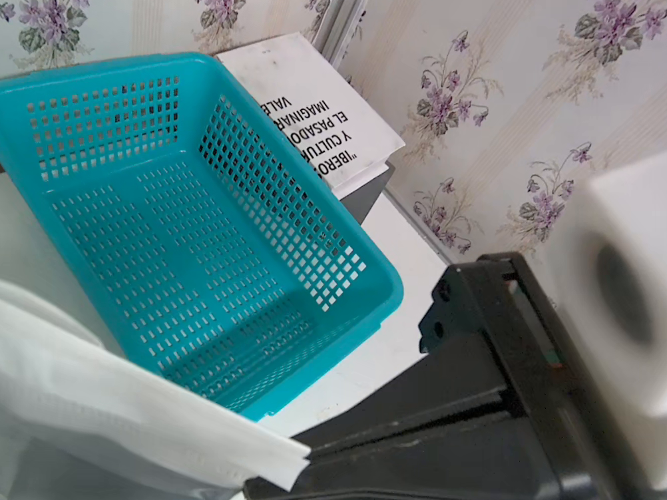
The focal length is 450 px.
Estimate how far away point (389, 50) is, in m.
0.68
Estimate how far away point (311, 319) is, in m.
0.51
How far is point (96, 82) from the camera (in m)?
0.43
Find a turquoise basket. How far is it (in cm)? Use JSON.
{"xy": [234, 277], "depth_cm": 49.9}
